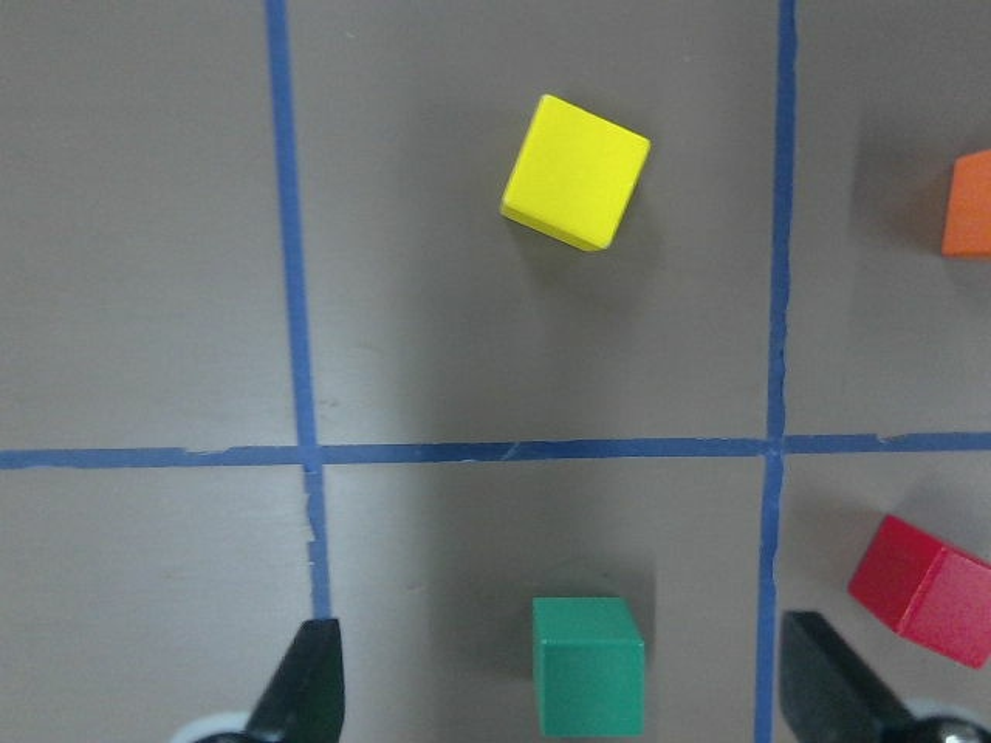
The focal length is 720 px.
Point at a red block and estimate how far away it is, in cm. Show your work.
Pixel: (917, 581)
Endpoints: (910, 638), (955, 547)
Apparent size = sqrt((955 - 910)**2 + (638 - 547)**2) = 102 px
Physical size ~ 4.9 cm
Depth = focal length * physical size / apparent size = 720 * 4.9 / 102 = 34.6 cm
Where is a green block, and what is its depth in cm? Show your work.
Pixel: (590, 664)
Endpoints: (534, 667), (644, 667)
Apparent size = 644 - 534 = 110 px
Physical size ~ 5.2 cm
Depth = focal length * physical size / apparent size = 720 * 5.2 / 110 = 34.0 cm
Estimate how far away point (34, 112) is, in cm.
34.3
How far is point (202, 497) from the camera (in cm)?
37.2
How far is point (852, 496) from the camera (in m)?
0.384
